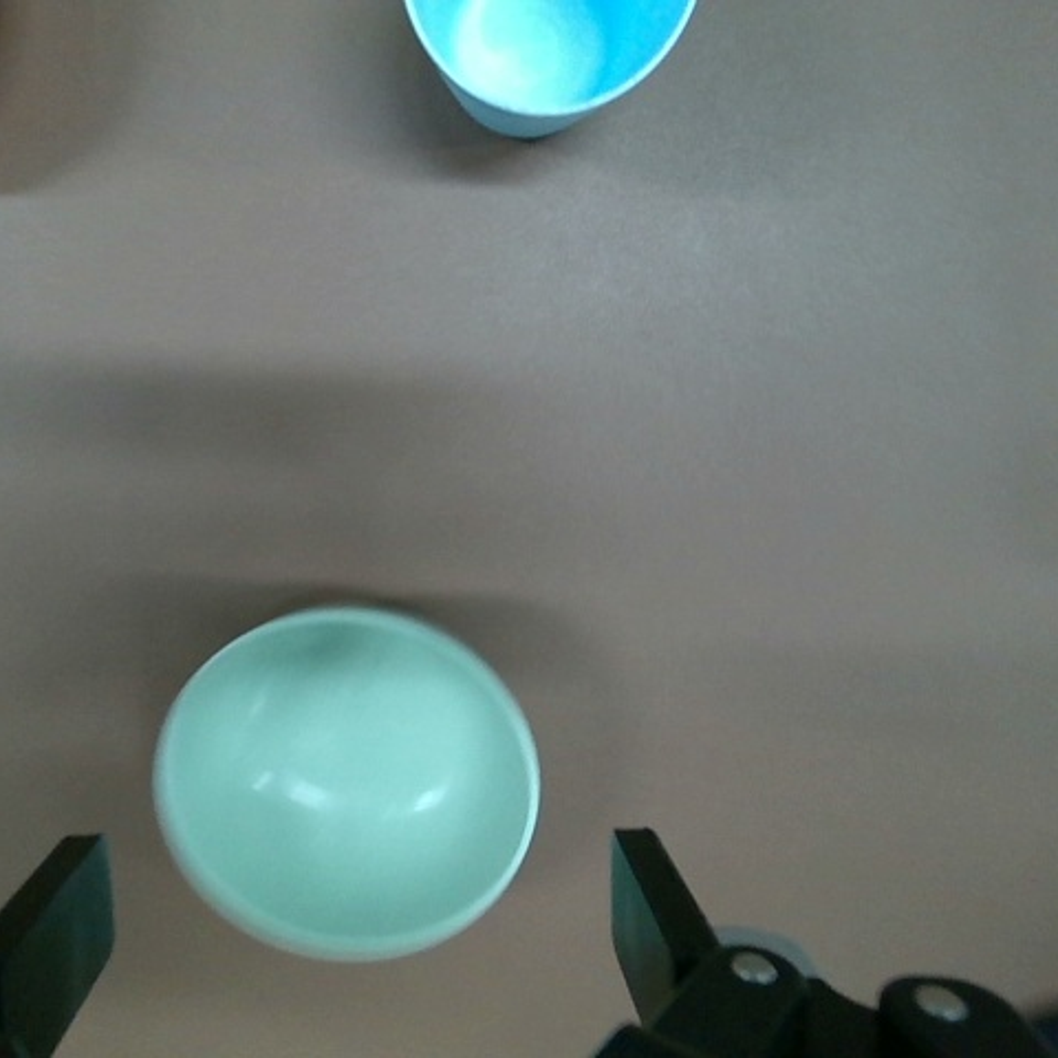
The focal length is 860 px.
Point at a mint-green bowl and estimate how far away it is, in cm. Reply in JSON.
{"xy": [349, 787], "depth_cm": 34.2}
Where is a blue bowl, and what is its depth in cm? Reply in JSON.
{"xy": [530, 67], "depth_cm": 27.8}
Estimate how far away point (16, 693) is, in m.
0.346
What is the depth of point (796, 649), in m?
0.325
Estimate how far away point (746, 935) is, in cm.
35.2
